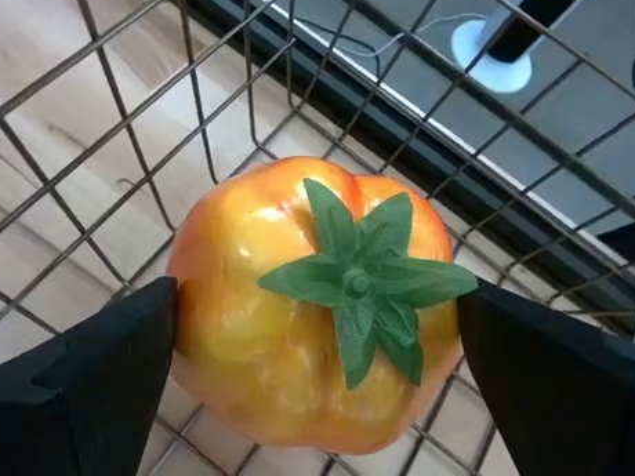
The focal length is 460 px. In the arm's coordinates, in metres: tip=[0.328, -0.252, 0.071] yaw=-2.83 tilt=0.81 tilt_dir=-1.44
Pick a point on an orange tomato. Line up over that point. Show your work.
Orange tomato: at (308, 309)
Where the gripper would land: (330, 302)
Offset right in the picture ≈ -0.008 m
Offset up in the picture ≈ -0.005 m
Picture right, in the arm's axes = (cos(yaw), sin(yaw)) = (cos(-2.83), sin(-2.83)) = (-0.952, -0.307)
Picture up, in the arm's axes = (-sin(yaw), cos(yaw)) = (0.307, -0.952)
Move = offset right × picture right + offset up × picture up = -0.008 × (-0.952, -0.307) + (-0.005) × (0.307, -0.952) = (0.006, 0.007) m
Goal = tip + move = (0.328, -0.252) + (0.006, 0.007) = (0.334, -0.245) m
Distance to move = √(0.006² + 0.007²) = 0.009 m
Lined up before the move (within 0.02 m)? 0.009 < 0.02, so yes
